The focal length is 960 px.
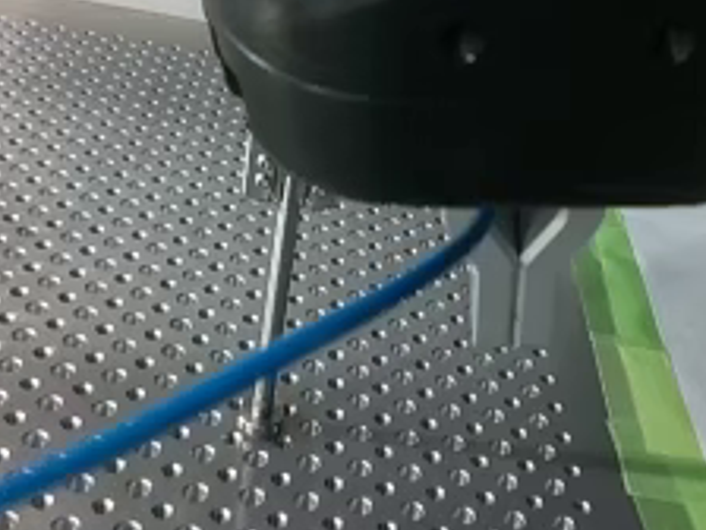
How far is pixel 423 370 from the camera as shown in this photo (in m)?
0.434

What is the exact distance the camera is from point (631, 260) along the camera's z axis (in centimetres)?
55.5

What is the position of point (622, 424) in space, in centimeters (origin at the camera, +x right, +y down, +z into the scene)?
(12.1, 7.2, 42.2)

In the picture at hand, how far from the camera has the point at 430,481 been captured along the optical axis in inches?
14.77

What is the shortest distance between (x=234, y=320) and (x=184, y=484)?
105 mm

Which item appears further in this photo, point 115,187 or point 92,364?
point 115,187

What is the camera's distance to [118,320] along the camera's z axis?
0.432m

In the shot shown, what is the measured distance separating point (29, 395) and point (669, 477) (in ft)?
0.859

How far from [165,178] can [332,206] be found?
94mm

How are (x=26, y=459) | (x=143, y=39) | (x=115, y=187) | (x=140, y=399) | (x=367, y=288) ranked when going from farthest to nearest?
(x=143, y=39), (x=115, y=187), (x=367, y=288), (x=140, y=399), (x=26, y=459)

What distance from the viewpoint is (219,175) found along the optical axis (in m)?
0.561

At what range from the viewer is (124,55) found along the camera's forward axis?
685 mm

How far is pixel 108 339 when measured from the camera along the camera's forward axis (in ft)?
1.377

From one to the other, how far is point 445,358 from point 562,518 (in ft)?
0.336

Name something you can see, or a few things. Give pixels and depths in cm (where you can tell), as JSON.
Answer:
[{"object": "black housing", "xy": [553, 26]}, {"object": "post", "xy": [278, 291], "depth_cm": 35.3}]

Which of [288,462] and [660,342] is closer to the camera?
[288,462]

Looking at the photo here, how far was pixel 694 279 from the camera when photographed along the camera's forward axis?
1.824 feet

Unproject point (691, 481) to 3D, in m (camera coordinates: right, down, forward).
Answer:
(0.144, 0.092, 0.397)
